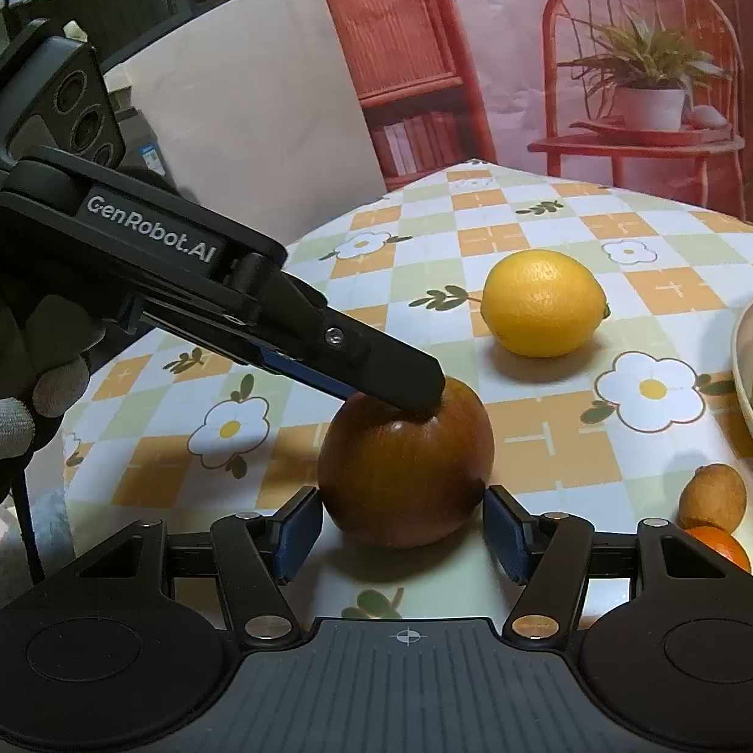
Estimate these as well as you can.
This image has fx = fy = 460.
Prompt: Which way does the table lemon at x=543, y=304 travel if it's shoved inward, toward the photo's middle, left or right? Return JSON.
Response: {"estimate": "left"}

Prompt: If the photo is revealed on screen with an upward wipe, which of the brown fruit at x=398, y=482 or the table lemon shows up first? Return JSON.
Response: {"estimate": "the brown fruit"}

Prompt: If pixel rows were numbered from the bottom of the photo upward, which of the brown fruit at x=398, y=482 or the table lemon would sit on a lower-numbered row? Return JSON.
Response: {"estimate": "the brown fruit"}

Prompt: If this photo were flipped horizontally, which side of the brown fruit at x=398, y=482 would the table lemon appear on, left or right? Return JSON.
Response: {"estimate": "left"}

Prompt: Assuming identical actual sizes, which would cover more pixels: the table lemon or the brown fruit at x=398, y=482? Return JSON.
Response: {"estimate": "the brown fruit"}

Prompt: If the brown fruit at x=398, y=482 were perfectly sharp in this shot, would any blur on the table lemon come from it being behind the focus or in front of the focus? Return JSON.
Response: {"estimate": "behind the focus"}

